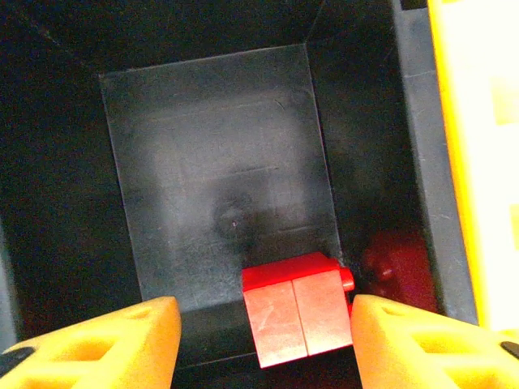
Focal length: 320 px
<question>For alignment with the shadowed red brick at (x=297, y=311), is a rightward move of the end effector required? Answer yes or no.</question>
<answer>Yes</answer>
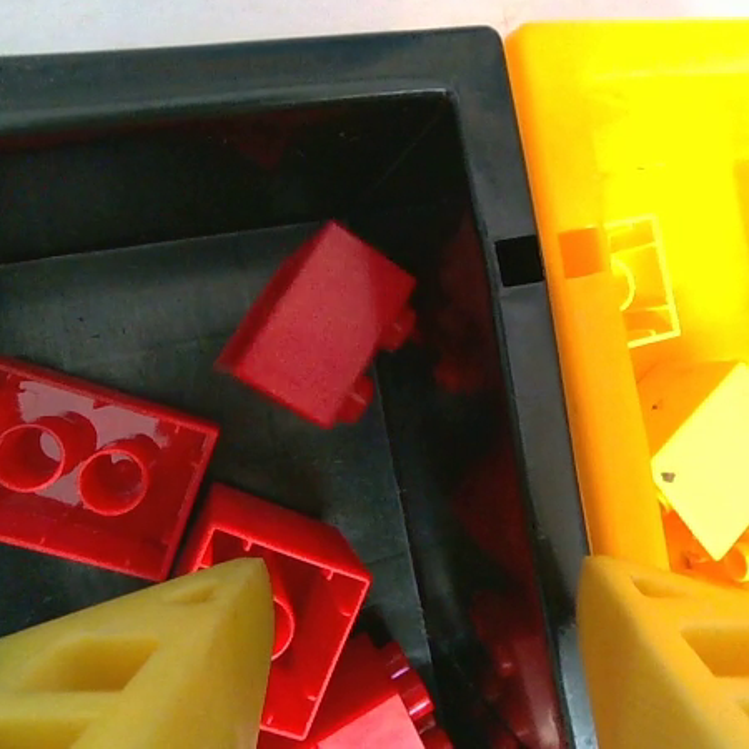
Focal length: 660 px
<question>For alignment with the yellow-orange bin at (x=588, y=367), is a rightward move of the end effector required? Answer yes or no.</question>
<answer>Yes</answer>
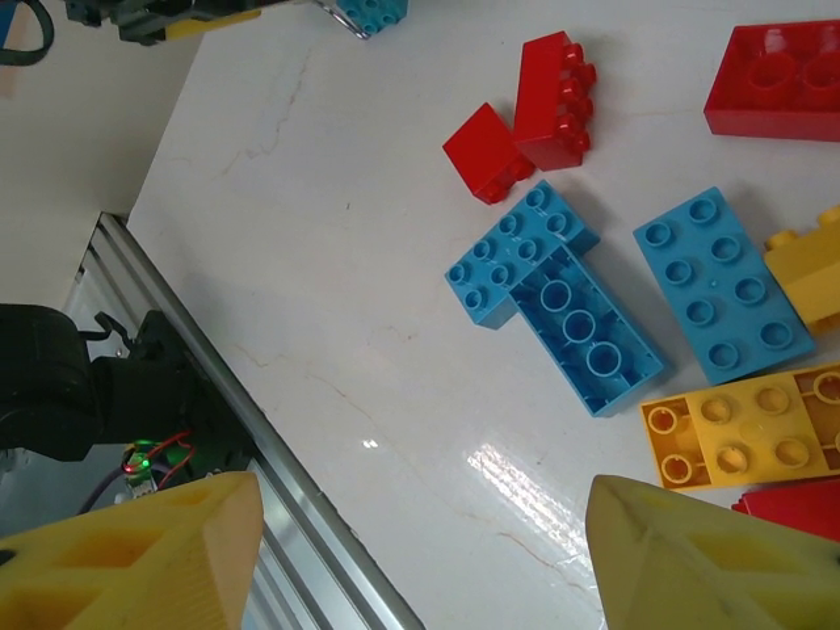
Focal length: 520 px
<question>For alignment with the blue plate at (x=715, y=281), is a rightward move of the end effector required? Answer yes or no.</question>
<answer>Yes</answer>
